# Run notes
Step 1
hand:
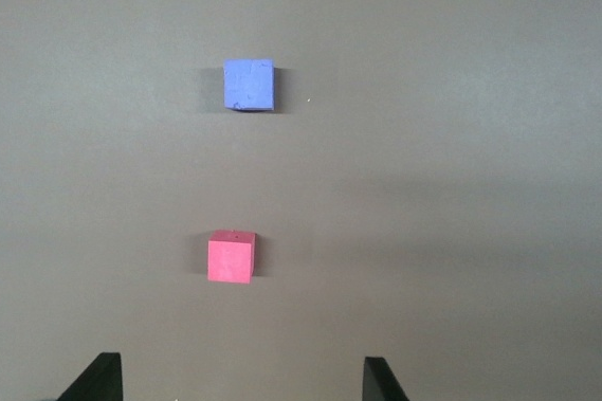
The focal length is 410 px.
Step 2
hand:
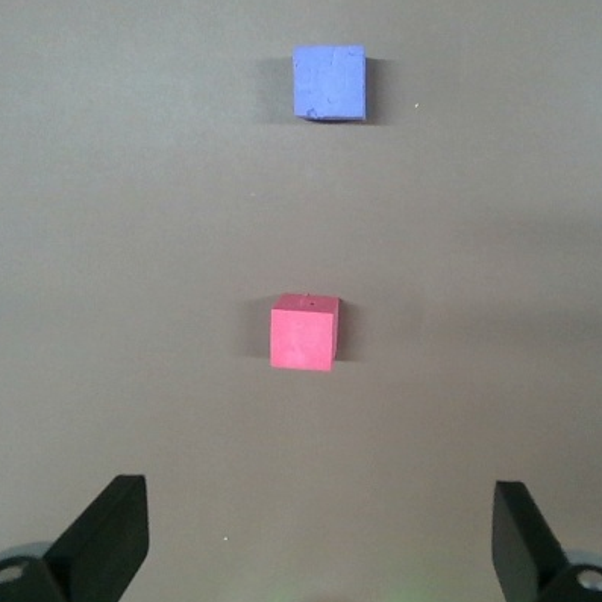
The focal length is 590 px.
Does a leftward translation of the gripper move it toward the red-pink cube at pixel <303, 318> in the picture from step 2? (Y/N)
Y

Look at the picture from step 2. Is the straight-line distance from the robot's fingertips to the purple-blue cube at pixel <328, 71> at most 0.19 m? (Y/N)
N

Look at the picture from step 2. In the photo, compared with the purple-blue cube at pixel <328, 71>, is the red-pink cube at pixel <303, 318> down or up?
down

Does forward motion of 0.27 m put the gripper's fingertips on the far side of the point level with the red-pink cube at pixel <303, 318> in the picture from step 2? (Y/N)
N

